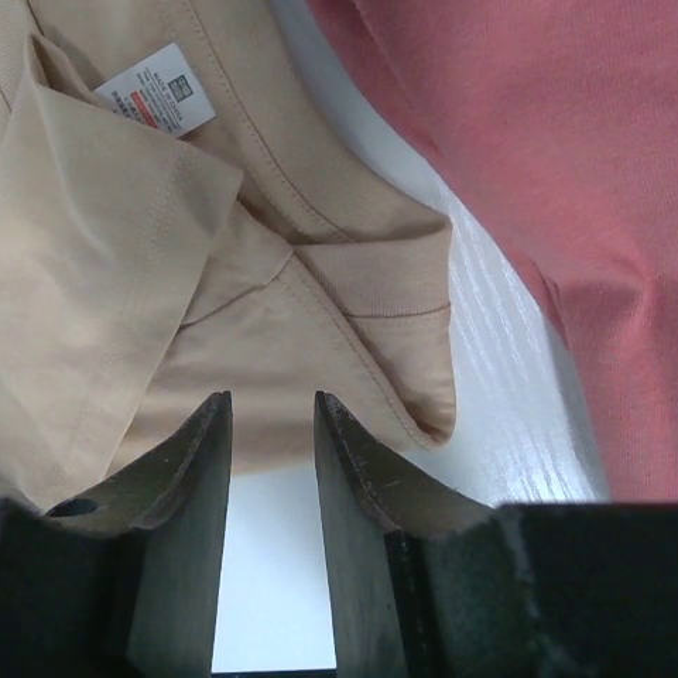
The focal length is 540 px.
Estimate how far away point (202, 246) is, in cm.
18.3
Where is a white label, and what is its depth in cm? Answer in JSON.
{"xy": [158, 92], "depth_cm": 17.2}
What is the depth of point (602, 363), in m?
0.14
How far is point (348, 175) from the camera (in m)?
0.16
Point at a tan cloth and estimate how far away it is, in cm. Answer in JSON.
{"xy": [146, 271], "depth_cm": 19.2}
